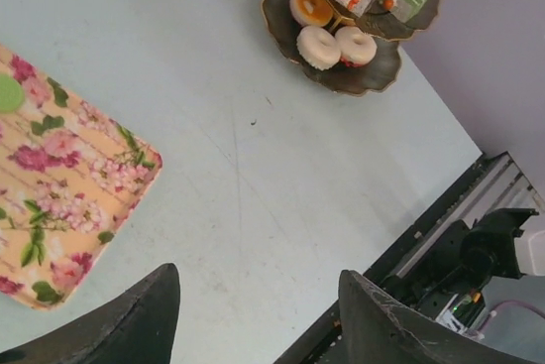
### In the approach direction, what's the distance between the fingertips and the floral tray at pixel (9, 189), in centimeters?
22.0 centimeters.

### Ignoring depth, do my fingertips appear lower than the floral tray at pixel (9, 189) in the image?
Yes.

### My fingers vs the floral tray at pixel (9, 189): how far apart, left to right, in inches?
Left: 9.9 inches.

